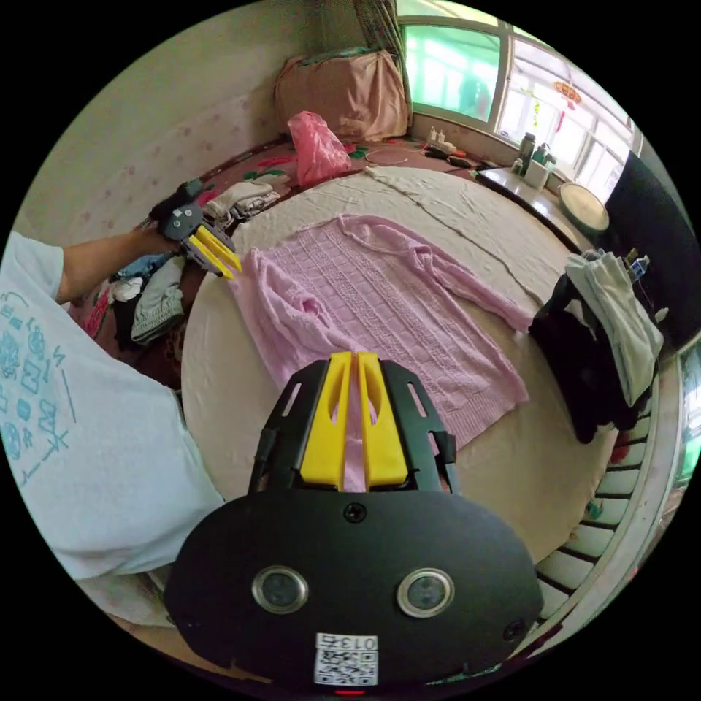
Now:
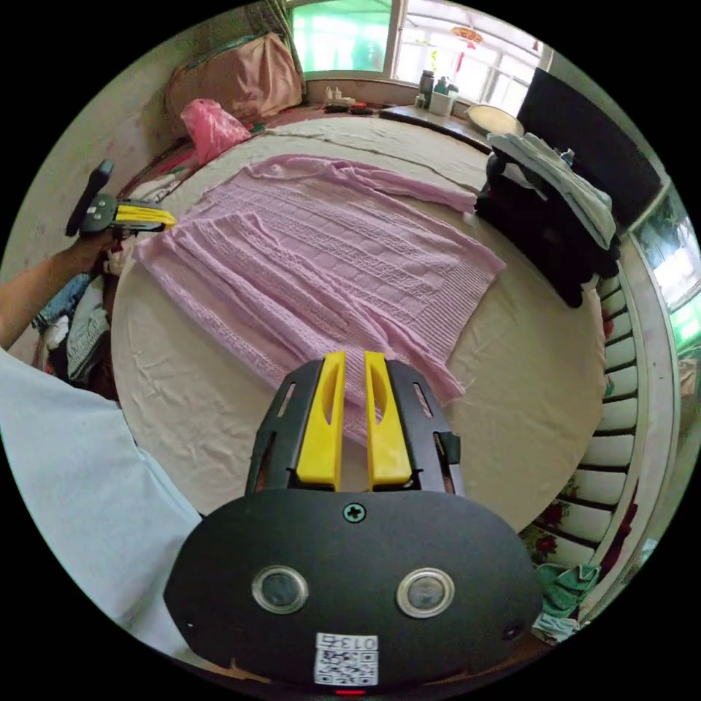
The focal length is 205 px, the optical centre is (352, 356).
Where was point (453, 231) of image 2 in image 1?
[496, 354]
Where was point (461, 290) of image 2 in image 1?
[477, 414]
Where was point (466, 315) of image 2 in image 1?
[471, 436]
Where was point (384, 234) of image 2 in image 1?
[435, 344]
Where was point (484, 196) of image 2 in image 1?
[541, 318]
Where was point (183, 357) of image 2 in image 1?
[248, 386]
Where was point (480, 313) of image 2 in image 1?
[484, 436]
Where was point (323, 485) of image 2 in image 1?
on the gripper
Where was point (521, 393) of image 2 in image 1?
[489, 507]
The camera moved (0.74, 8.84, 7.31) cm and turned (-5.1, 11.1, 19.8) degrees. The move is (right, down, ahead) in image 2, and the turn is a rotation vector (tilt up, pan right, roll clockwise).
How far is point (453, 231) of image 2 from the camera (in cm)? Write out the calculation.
Match in image 1: (496, 354)
Lens distortion: too large to triangulate
Depth by eye ≈ 26.1 cm
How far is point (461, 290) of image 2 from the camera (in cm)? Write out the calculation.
Match in image 1: (477, 414)
Lens distortion: too large to triangulate
Depth by eye ≈ 24.1 cm
